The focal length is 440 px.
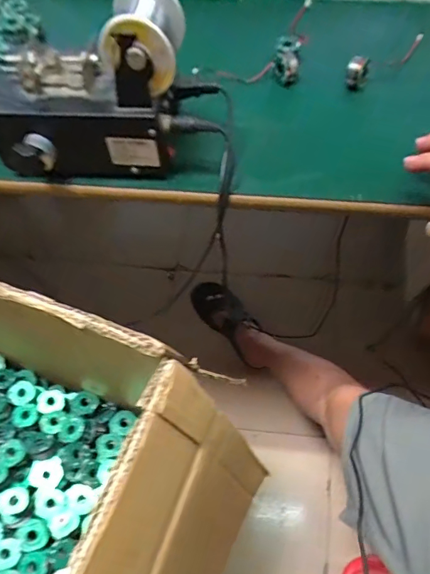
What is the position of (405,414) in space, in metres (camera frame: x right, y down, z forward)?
(0.298, 0.204, 0.635)

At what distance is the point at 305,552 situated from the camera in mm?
898

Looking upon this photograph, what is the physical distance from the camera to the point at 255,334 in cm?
113.2

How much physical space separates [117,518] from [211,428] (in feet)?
0.393

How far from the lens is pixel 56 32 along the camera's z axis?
0.867 metres

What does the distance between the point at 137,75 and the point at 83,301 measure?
1.241 meters

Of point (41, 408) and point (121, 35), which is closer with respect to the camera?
point (121, 35)

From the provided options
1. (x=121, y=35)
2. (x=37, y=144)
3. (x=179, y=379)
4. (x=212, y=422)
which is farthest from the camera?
(x=37, y=144)

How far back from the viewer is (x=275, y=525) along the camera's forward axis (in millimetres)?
939

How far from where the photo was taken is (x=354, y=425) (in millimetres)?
652

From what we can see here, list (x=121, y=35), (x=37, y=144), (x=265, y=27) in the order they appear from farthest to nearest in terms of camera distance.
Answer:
1. (x=265, y=27)
2. (x=37, y=144)
3. (x=121, y=35)

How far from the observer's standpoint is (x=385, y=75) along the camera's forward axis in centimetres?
59.9

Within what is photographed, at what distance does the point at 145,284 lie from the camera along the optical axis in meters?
1.548

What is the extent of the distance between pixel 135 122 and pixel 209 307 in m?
0.778

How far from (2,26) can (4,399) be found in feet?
1.580

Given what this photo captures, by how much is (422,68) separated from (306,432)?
812mm

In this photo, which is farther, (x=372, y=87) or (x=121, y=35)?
(x=372, y=87)

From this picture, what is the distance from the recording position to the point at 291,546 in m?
0.910

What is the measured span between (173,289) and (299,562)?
95.7 centimetres

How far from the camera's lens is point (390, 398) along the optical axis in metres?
0.694

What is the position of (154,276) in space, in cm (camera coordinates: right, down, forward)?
(-19.8, -0.9, 152.0)

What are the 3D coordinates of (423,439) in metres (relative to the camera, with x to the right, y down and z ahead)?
(0.304, 0.225, 0.584)
